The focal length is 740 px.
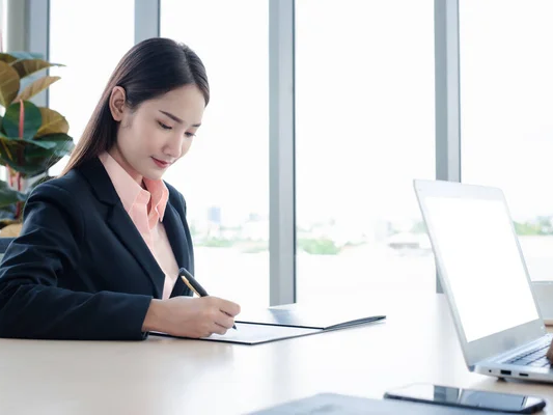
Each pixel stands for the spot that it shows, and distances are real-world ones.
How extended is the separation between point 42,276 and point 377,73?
1.87 metres

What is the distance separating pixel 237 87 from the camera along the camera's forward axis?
326cm

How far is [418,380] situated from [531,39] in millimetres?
1994

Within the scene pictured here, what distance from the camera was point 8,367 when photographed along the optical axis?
3.18 feet

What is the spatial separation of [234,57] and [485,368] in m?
2.57

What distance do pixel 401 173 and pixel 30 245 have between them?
1.77 m

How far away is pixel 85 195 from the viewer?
1499 mm

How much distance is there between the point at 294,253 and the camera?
3132 mm

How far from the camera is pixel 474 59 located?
2.78m

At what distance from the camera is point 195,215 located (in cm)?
334

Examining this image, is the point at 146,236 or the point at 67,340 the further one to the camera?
the point at 146,236

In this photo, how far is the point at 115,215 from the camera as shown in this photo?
1.51 m

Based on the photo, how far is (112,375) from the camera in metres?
0.91

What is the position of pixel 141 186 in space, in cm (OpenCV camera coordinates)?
(-31, -5, 171)

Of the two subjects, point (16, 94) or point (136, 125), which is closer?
point (136, 125)

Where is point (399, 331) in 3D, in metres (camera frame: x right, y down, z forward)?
(0.22, 0.22, 1.34)

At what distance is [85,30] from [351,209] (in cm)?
187

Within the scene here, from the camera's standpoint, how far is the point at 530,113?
257 cm

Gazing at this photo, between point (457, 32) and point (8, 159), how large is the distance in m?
1.96

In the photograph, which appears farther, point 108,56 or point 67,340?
point 108,56

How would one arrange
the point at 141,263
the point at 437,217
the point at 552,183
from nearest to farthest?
1. the point at 437,217
2. the point at 141,263
3. the point at 552,183

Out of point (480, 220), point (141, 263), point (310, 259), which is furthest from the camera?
point (310, 259)

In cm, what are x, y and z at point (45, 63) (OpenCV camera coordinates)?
(-103, -64, 332)
